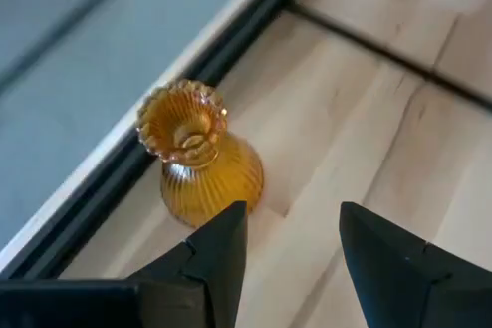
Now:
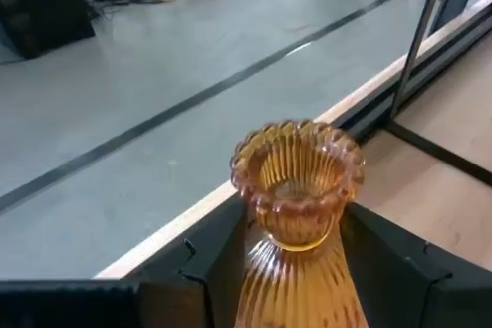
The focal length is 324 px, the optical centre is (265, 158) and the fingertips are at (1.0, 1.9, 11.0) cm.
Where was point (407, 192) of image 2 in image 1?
[302, 64]
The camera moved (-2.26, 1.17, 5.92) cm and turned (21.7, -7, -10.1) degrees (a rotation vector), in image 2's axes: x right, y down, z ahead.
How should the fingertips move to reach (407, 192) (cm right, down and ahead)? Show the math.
In image 1: (302, 64)
Lens distortion: small
Without the rotation = (302, 64) rotated by (-21.7, 7, 10.1) degrees = (346, 200)
Shift in x = 346 - 407 = -61 px
Pixels from centre = 346 - 265 = 81 px
Depth = (focal length · move right - pixels from centre · move ahead) / shift = (324 · (-2.26) - 81 · 5.92) / (-61) = (-732.24 - 479.52) / (-61) = -1211.76 / (-61) = 19.9 cm
Right of the camera = (x - centre x) · depth / focal length = (407 - 265) · 19.9 / 324 = 8.7 cm
Down from the camera = (y - centre y) · depth / focal length = (192 - 158) · 19.9 / 324 = 2.1 cm
From the fingertips = (right, down, depth) - fingertips = (8.7, 2.1, 19.9) - (1.0, 1.9, 11.0) = (7.7, 0.2, 8.9) cm
Between the fingers? no
